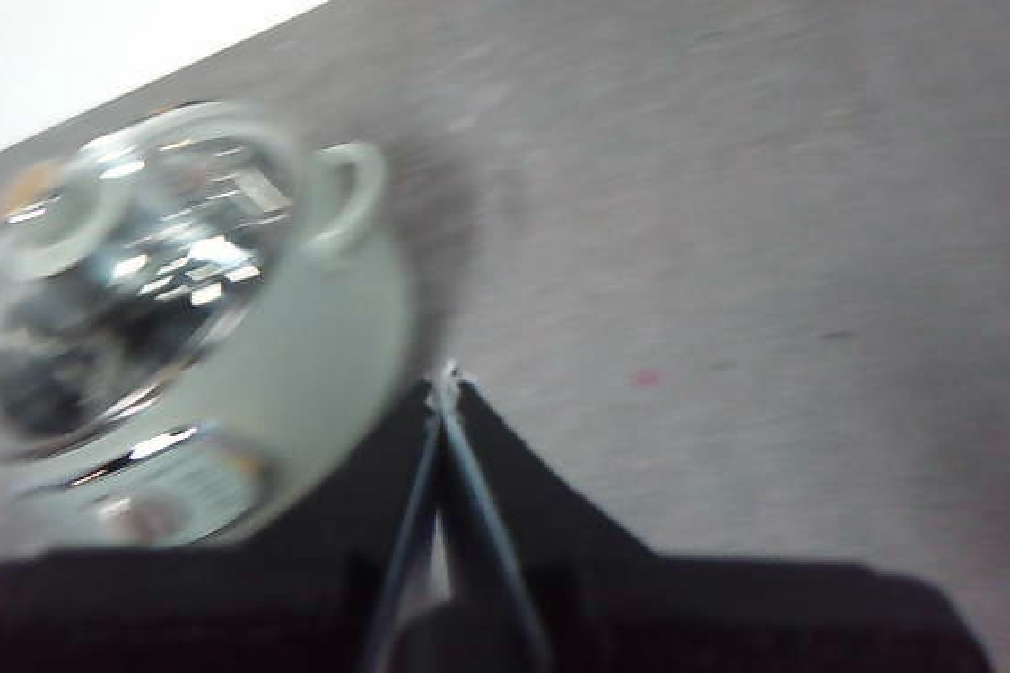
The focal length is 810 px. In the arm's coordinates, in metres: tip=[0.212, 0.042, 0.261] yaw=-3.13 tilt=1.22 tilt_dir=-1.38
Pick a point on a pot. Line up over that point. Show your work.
Pot: at (205, 352)
Where the gripper would land: below the picture
Gap right in the picture: about -0.171 m
Gap up in the picture: about 0.145 m
Picture right, in the arm's axes = (cos(yaw), sin(yaw)) = (cos(-3.13), sin(-3.13)) = (-1.000, -0.012)
Picture up, in the arm's axes = (-sin(yaw), cos(yaw)) = (0.012, -1.000)
Move = gap right * picture right + gap up * picture up = -0.171 * (-1.000, -0.012) + 0.145 * (0.012, -1.000) = (0.173, -0.143) m
Target = tip + move = (0.212, 0.042) + (0.173, -0.143) = (0.385, -0.101) m
Distance to move = sqrt(0.173^2 + (-0.143)^2) = 0.224 m
Lined up before the move (within 0.02 m)? 0.224 >= 0.02, so no
